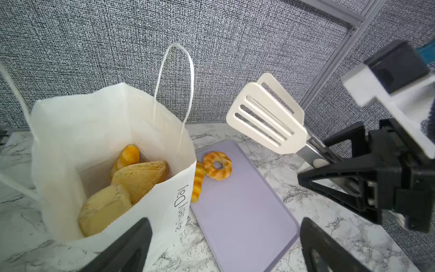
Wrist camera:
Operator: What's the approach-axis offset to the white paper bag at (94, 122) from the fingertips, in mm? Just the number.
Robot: 186
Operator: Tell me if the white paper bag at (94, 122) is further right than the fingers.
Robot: nope
